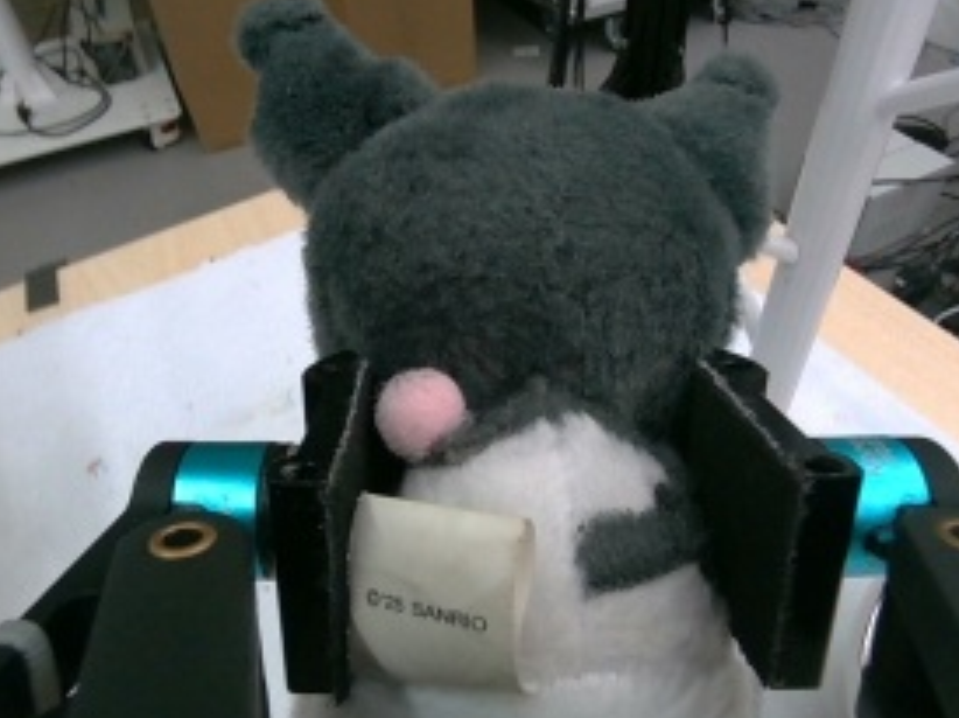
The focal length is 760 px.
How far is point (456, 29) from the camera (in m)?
1.873
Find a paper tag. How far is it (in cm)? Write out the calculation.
Position in the image: (439, 558)
Endpoints: (432, 680), (445, 509)
Size in the image = √((445 - 432)² + (680 - 509)²) = 171 px
Physical size ≈ 1.6 cm
Distance = focal length × physical size / size in the image = 760 × 1.6 / 171 = 7.1 cm
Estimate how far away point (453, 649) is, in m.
0.071
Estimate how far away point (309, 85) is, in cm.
9.9
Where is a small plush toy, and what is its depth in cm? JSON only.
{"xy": [533, 288], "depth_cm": 7.7}
